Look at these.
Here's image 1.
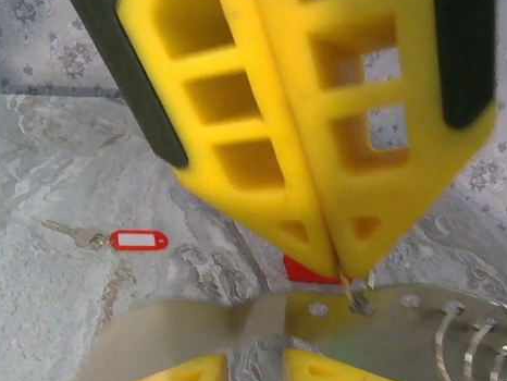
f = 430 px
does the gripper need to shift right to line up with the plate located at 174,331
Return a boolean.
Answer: false
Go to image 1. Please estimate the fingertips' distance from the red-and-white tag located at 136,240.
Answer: Estimated at 0.286 m.
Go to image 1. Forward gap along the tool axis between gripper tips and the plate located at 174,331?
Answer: 0.165 m or so.
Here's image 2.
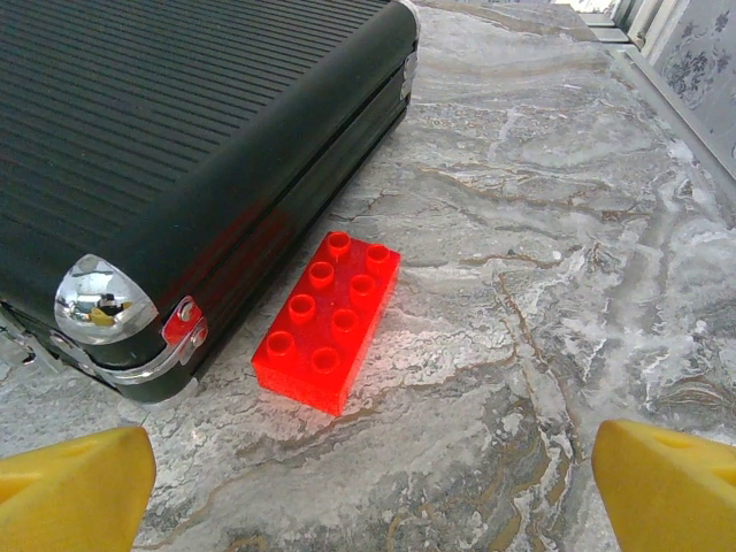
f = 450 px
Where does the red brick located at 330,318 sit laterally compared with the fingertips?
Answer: From here, 0.014 m to the left.
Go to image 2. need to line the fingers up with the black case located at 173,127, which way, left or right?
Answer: Looks like left.
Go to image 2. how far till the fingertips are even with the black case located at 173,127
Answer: 0.076 m.
